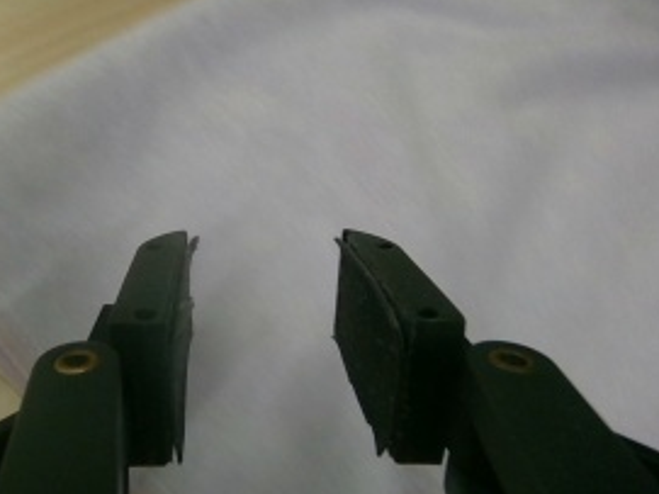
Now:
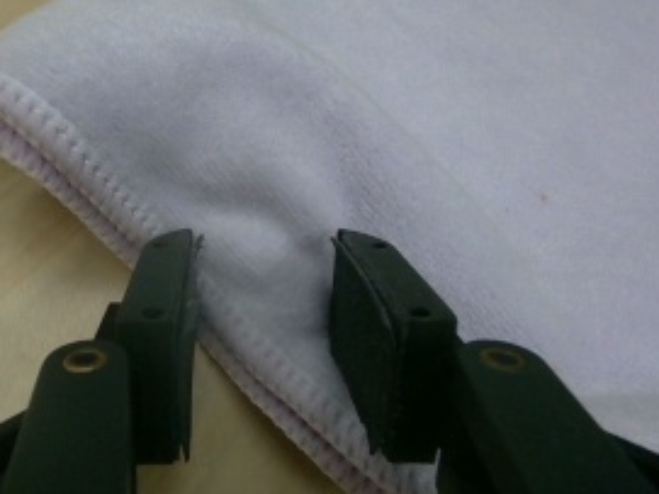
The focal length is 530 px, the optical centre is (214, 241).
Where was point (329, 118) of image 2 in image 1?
hidden
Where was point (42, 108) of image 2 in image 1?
hidden
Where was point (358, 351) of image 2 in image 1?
on the gripper
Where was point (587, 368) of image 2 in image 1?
out of view
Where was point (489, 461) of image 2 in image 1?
on the gripper
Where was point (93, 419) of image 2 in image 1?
on the gripper
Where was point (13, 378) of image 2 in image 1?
out of view
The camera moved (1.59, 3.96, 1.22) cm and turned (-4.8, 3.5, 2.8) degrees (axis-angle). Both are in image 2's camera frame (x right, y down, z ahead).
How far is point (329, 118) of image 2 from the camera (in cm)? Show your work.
Same point in image 1: hidden, so can't triangulate
Estimated depth ≈ 11.4 cm
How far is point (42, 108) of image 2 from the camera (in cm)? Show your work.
Same point in image 1: hidden, so can't triangulate
Estimated depth ≈ 8.8 cm
